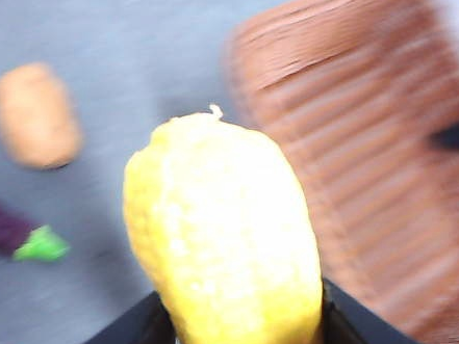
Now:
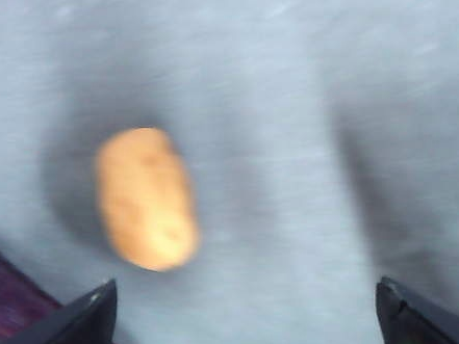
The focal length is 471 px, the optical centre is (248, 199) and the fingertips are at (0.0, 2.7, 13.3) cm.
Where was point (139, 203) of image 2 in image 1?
[27, 110]
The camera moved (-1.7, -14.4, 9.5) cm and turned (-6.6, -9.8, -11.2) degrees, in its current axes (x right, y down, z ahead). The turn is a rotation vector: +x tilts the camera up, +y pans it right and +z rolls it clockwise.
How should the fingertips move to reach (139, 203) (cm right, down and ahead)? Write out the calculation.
Same point in image 1: (27, 110)
Lens distortion: small
Without the rotation = (27, 110) rotated by (6.6, 9.8, 11.2) degrees = (139, 27)
Parallax in y = 27 − 203 = -176 px
Pixels from centre = 27 − 199 = -172 px
Depth = (focal length × move down − pixels from centre × move ahead) / parallax = (471 × (-14.4) − (-172) × 9.5) / (-176) = (-6782.4 − (-1634)) / (-176) = -5148.4 / (-176) = 29.3 cm
Right of the camera = (x − centre x) × depth / focal length = (139 − 248) × 29.3 / 471 = -6.8 cm
Down from the camera = (y − centre y) × depth / focal length = (203 − 199) × 29.3 / 471 = 0.2 cm
Offset = (right, down, depth) − fingertips = (-6.8, 0.2, 29.3) − (0.0, 2.7, 13.3) = (-6.8, -2.5, 16.0) cm
Would the fingertips close on that exact spot? no
